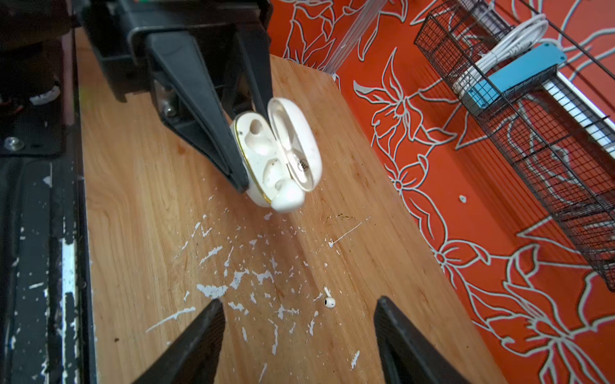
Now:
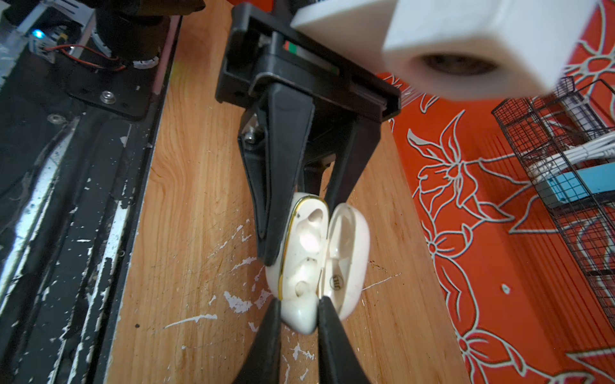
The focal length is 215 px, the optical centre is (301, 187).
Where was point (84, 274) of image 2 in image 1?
[47, 314]
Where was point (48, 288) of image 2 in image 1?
[14, 337]
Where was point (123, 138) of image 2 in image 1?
[46, 179]
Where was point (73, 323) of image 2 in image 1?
[51, 357]
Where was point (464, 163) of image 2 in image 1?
[407, 98]
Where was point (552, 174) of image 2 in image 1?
[471, 85]
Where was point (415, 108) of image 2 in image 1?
[354, 58]
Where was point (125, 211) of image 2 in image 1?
[72, 246]
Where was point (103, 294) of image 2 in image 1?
[73, 324]
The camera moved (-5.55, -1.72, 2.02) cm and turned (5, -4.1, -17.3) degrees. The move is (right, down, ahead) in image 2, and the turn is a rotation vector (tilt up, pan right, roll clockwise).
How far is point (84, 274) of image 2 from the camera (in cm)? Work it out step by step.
In image 1: (47, 314)
Lens distortion: small, but non-square pixels can throw off triangulation
Estimated depth ≈ 19.2 cm
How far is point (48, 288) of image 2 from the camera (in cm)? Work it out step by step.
In image 1: (14, 337)
Lens distortion: small, but non-square pixels can throw off triangulation
Estimated depth ≈ 17.7 cm
